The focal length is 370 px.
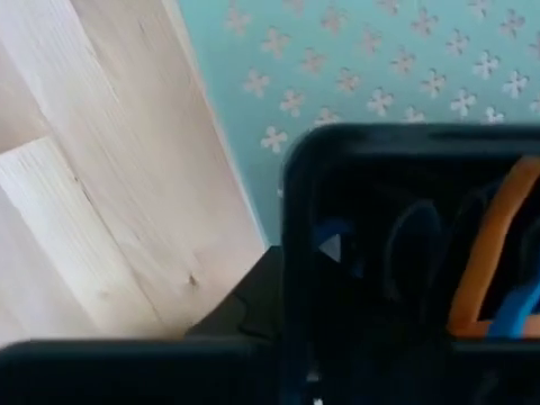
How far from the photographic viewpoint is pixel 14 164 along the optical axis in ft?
0.731

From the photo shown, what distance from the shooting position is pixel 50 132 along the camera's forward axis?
0.220 meters

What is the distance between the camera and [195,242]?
25.6 centimetres

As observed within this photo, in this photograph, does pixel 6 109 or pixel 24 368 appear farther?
pixel 6 109

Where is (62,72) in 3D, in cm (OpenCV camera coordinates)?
(-12.2, -7.6, 21.0)

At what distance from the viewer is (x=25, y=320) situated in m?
0.259

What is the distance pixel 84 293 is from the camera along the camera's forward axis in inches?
10.15

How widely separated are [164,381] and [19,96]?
9.35 inches

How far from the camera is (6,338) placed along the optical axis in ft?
0.858

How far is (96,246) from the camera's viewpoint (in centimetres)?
24.8

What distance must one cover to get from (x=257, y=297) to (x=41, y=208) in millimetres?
219

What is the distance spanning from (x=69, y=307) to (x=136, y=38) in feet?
0.627

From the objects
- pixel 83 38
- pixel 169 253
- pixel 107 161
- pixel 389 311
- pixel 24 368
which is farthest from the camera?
pixel 169 253

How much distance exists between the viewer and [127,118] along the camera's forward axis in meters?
0.223

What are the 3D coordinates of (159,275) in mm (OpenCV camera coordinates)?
(-80, 52, 260)

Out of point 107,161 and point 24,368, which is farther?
point 107,161

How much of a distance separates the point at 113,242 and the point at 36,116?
0.092 meters

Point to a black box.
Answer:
(444, 158)
